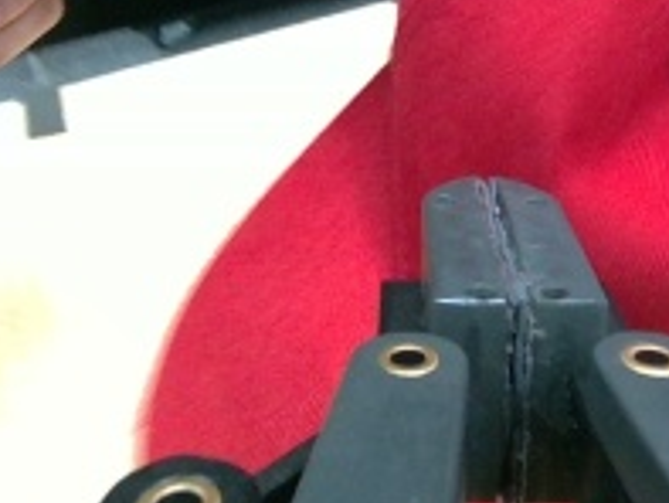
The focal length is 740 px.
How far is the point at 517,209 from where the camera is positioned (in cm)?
10.4

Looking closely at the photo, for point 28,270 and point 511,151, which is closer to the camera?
point 511,151

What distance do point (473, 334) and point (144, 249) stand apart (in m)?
0.256

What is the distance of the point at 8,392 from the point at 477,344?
0.779 feet

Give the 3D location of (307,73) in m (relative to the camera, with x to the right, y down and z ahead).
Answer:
(-0.014, -0.098, 0.402)

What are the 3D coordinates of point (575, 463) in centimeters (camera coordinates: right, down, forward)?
(2.6, 2.2, 7.7)

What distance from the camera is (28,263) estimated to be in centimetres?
31.8

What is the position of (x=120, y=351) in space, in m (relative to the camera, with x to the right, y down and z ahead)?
(-0.077, 0.036, 0.285)

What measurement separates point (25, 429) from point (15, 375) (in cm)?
2.4

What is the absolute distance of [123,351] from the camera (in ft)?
0.933

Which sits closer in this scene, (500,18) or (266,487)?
(266,487)

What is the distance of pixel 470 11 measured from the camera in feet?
0.415

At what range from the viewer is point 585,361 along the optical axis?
7.2 centimetres

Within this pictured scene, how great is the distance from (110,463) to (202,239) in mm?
100

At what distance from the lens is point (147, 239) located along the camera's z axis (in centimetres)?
32.2

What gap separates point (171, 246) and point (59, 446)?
9.1 centimetres

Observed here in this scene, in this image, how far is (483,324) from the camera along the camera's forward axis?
80mm

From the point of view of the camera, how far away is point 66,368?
0.922 ft

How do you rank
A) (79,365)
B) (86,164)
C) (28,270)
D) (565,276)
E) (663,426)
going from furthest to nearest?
1. (86,164)
2. (28,270)
3. (79,365)
4. (565,276)
5. (663,426)

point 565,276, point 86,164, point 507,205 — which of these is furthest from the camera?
point 86,164

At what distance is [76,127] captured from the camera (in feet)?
1.244

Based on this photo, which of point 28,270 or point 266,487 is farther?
point 28,270
